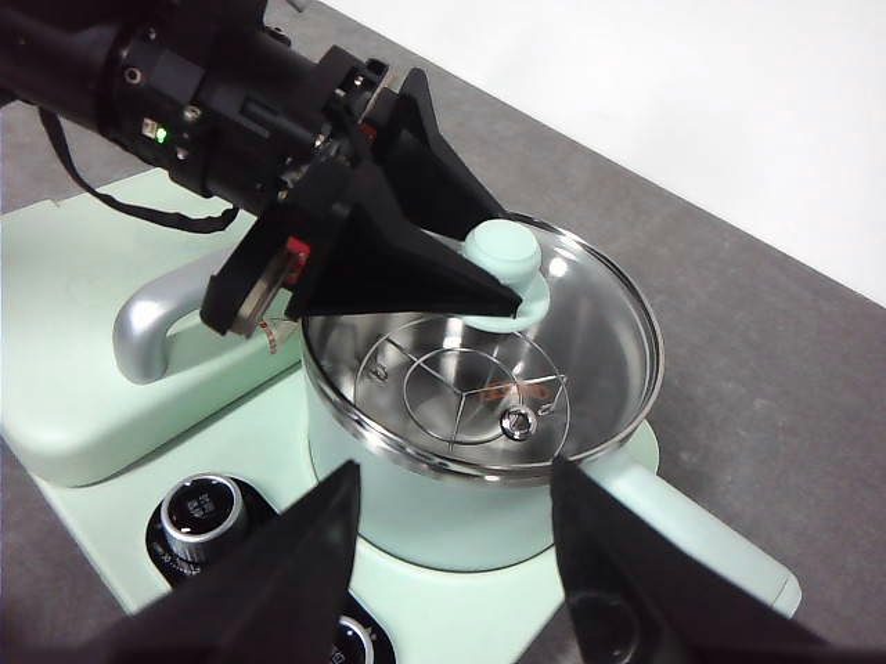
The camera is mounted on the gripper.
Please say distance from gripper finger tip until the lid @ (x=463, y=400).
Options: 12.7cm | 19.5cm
19.5cm
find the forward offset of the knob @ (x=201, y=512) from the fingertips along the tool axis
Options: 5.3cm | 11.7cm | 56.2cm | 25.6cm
11.7cm
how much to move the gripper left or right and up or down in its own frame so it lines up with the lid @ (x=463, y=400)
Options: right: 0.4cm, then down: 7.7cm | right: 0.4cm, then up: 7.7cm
right: 0.4cm, then down: 7.7cm
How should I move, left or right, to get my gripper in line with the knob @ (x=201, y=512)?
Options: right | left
left
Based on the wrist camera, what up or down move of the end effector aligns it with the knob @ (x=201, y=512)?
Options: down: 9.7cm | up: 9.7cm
down: 9.7cm
